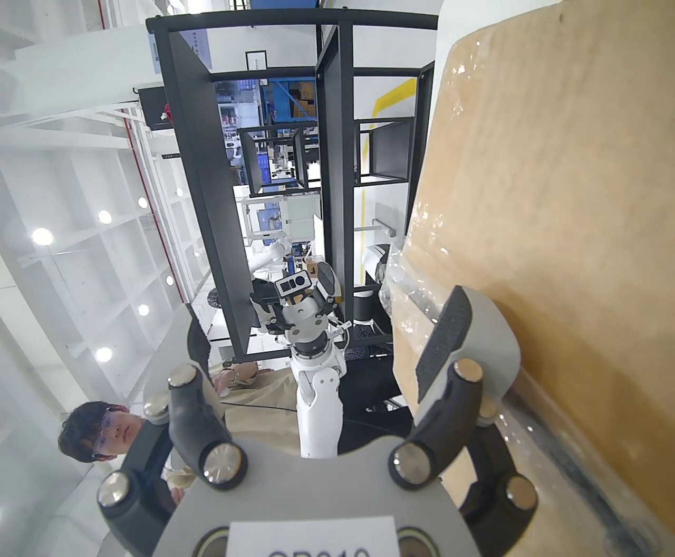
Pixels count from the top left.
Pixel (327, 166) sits 0.783 metres from the camera.
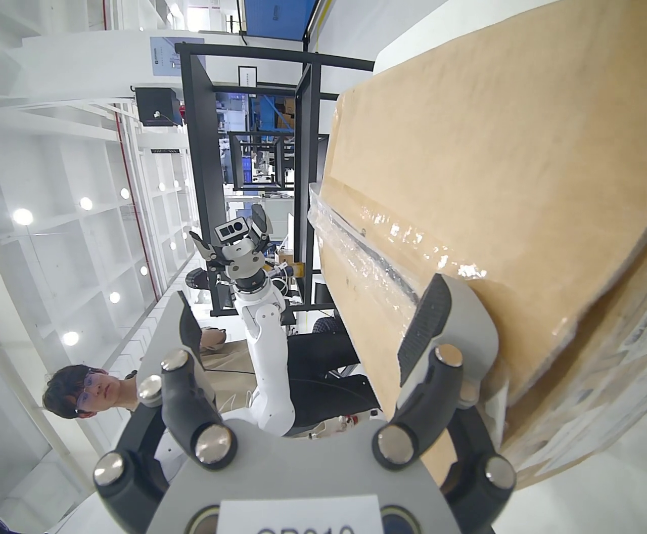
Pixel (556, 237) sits 0.068 metres from the camera.
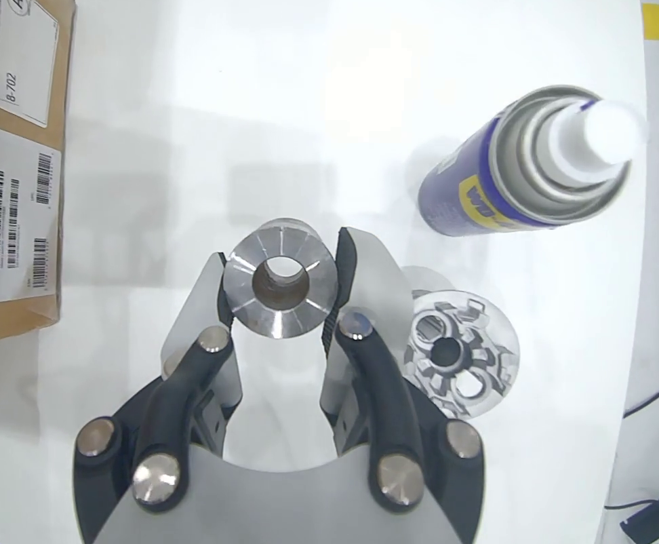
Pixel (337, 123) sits 0.196 metres from the camera.
